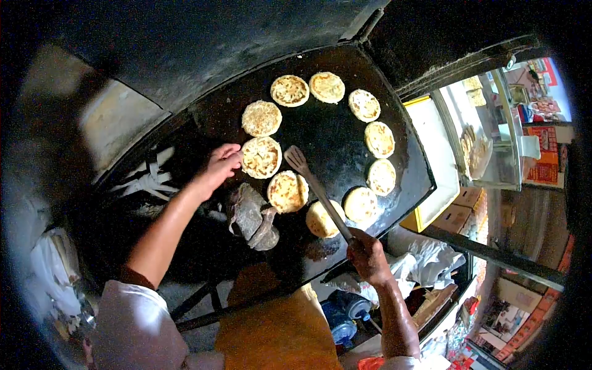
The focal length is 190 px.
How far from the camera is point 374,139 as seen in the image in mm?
491

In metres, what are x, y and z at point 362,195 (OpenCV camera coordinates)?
(0.192, 0.022, 0.490)

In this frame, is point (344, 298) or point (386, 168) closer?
point (386, 168)

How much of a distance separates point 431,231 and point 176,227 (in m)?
1.467

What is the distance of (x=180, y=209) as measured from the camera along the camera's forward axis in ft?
0.981

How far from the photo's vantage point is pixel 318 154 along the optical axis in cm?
48.2

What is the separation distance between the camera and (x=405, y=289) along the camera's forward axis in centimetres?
102.1

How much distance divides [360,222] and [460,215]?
127.7 cm

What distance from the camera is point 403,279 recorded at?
0.972 metres

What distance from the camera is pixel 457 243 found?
0.834m

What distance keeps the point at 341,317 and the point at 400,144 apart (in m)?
1.278

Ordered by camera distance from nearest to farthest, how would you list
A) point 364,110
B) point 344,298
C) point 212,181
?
point 212,181 < point 364,110 < point 344,298

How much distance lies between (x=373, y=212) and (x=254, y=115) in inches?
16.43

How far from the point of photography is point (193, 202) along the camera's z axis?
0.329 metres

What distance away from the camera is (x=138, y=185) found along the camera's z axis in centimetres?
61.3

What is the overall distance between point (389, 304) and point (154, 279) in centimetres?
45.1

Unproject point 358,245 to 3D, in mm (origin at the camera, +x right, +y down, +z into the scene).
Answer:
(138, 118, 360)

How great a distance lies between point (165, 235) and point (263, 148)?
302 mm

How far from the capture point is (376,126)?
1.622 feet

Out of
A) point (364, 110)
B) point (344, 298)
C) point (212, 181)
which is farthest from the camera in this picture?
point (344, 298)

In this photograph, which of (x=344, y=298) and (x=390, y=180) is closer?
(x=390, y=180)

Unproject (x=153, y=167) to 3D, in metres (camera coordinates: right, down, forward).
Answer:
(-0.521, -0.076, 0.578)
